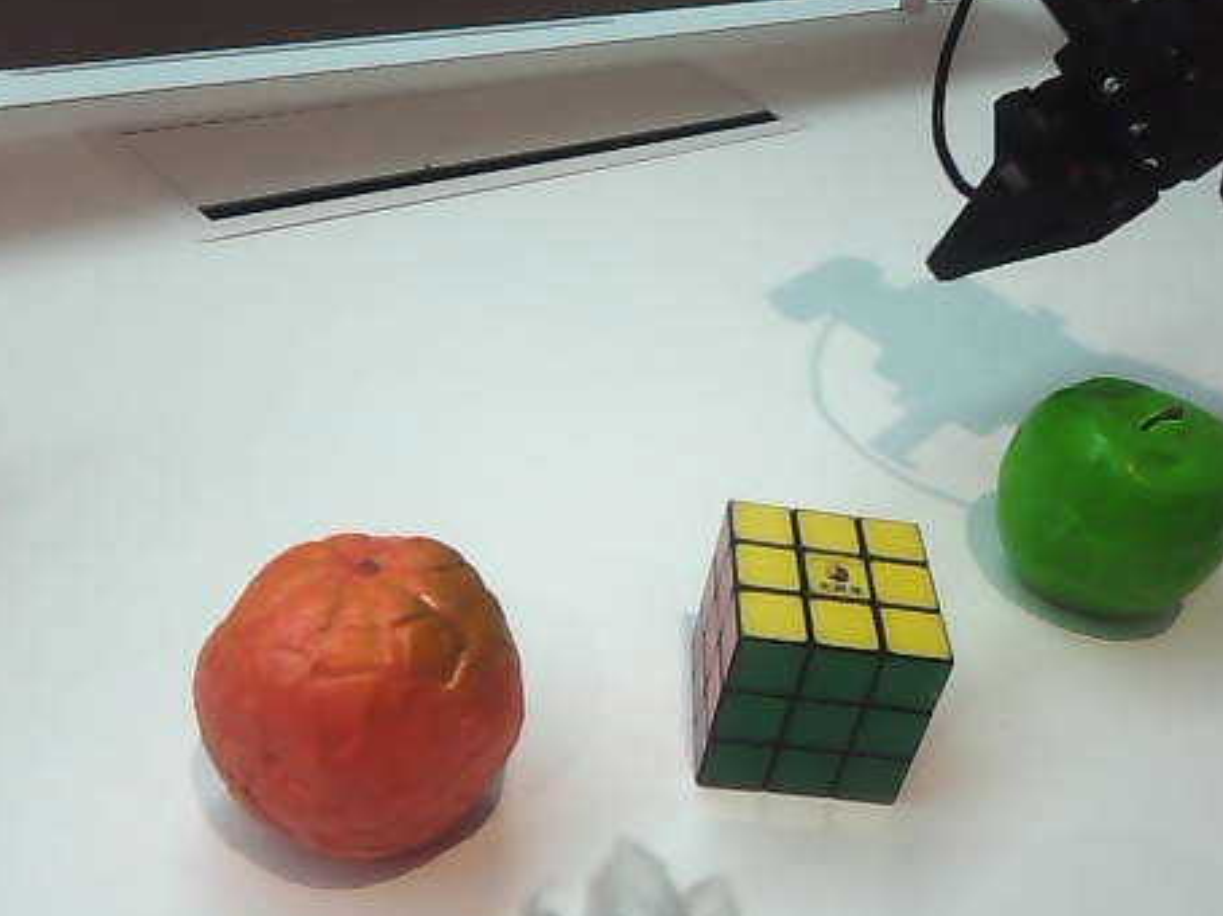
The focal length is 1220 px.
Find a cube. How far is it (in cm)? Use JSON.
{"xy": [822, 645], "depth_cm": 30.8}
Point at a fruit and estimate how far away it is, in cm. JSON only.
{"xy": [356, 688], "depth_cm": 26.0}
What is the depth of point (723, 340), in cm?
53.4
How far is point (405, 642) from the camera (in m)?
0.267
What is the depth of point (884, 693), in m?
0.318
